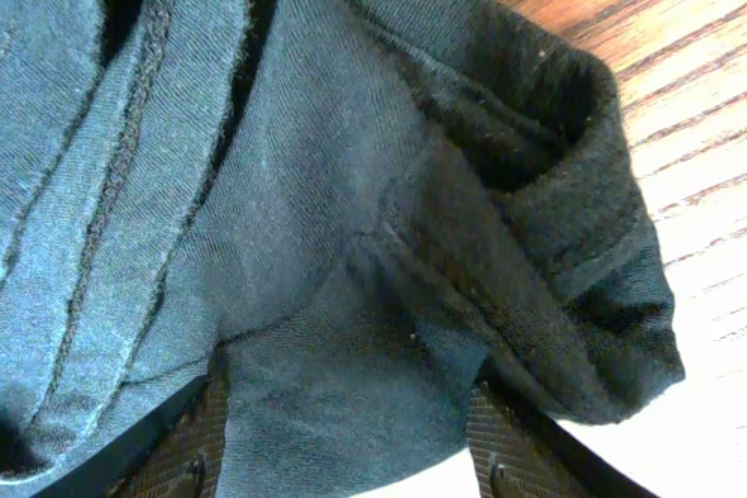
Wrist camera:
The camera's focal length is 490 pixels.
(1) distance from fingertips to the cloth near (301, 188)? Roughly is fine. Don't use digits.
Solution: four centimetres
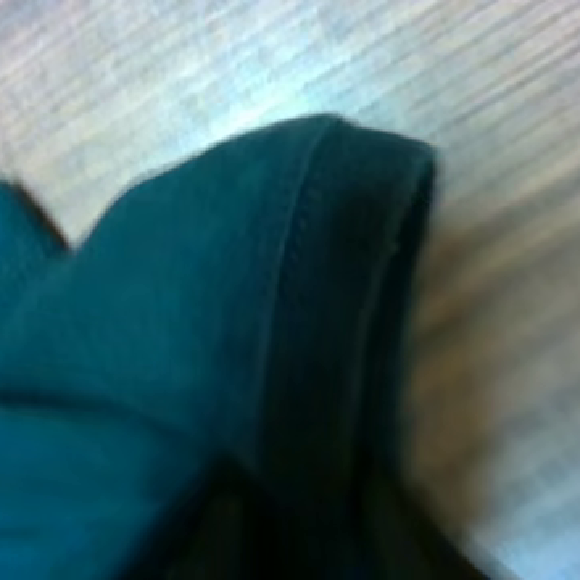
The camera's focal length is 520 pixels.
(2) distance from fingertips to the cloth near (102, 411)? Roughly is fine. Don't use digits.
Solution: four centimetres
